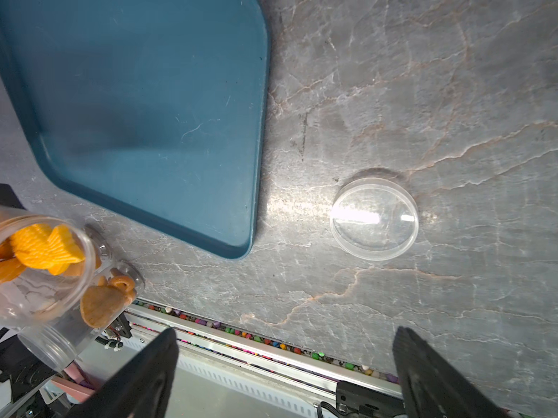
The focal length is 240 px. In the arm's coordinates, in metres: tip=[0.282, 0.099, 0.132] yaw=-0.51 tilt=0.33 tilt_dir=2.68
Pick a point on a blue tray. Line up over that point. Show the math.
Blue tray: at (134, 82)
Going straight down, the gripper lands at: (334, 207)
Gap right in the image: about -0.187 m
Gap up in the image: about 0.083 m
Image right, in the arm's axes = (cos(yaw), sin(yaw)) = (cos(-0.51), sin(-0.51)) = (0.873, -0.488)
Image up, in the arm's axes = (-sin(yaw), cos(yaw)) = (0.488, 0.873)
Move = gap right * image right + gap up * image up = -0.187 * (0.873, -0.488) + 0.083 * (0.488, 0.873) = (-0.123, 0.164) m
Goal = tip + move = (0.282, 0.099) + (-0.123, 0.164) = (0.159, 0.263) m
Distance to move = sqrt((-0.123)^2 + 0.164^2) = 0.205 m
Lined up to begin with (within 0.02 m)? 0.205 >= 0.02, so no
